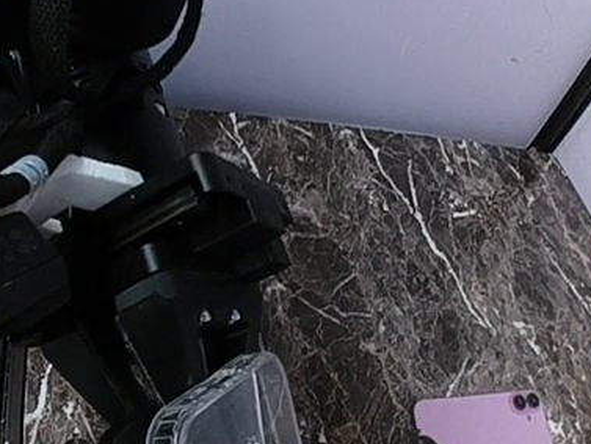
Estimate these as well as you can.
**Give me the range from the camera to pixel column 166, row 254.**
14.8 centimeters

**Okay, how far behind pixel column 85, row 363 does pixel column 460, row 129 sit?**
61.8 centimeters

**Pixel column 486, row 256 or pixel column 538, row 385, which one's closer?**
pixel column 538, row 385

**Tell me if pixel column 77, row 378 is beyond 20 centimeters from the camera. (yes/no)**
no

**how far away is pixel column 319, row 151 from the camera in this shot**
59.4 centimeters

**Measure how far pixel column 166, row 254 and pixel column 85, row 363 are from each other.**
4.4 centimeters

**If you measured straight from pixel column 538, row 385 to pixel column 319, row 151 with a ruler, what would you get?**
34.2 centimeters

